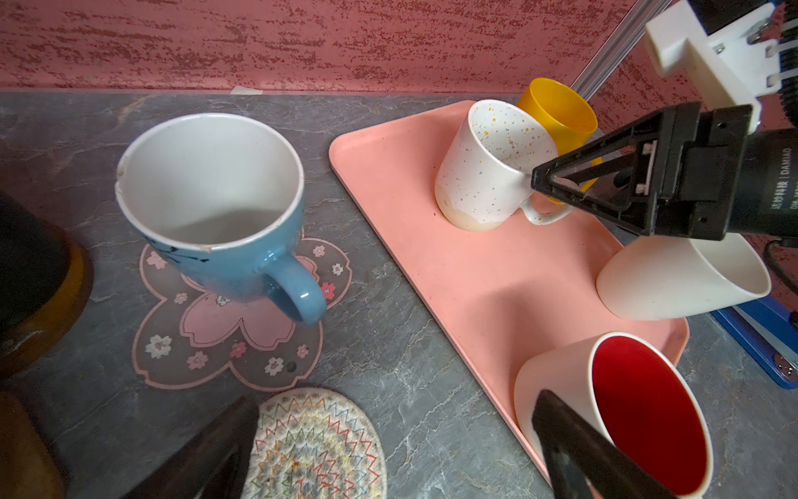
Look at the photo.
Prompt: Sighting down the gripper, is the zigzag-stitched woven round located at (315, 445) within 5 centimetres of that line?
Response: Nope

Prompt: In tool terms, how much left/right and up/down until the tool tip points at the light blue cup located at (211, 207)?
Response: Left by 12.0 centimetres, then up by 2.6 centimetres

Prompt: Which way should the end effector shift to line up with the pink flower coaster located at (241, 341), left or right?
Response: Left

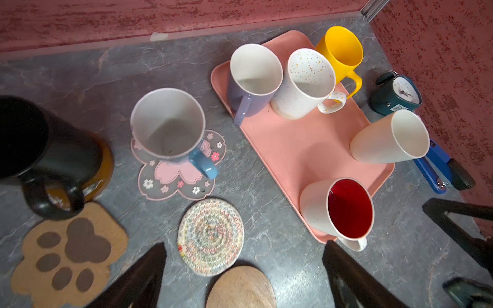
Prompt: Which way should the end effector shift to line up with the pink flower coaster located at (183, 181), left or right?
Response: Left

